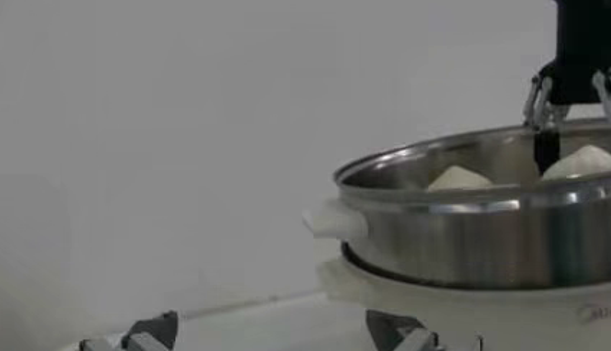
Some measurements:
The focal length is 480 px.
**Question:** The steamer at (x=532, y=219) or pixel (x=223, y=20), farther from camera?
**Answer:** Pixel (x=223, y=20) is more distant.

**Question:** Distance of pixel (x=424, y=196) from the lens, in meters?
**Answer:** 0.353 meters from the camera.

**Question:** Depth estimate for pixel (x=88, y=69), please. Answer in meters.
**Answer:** Its depth is about 0.660 meters.

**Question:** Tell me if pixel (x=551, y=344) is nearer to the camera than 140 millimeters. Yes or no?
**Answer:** No

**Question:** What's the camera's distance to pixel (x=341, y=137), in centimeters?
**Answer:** It's 73.6 centimeters away.

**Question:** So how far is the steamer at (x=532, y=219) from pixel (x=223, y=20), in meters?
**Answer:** Approximately 0.510 meters.

